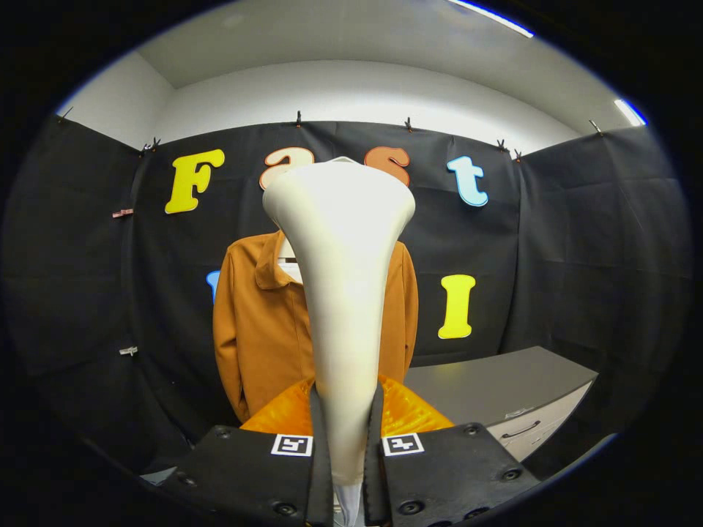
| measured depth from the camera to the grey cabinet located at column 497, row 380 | 445 millimeters |
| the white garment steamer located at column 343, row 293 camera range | 105 millimeters |
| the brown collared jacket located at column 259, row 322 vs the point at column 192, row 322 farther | the point at column 192, row 322 |
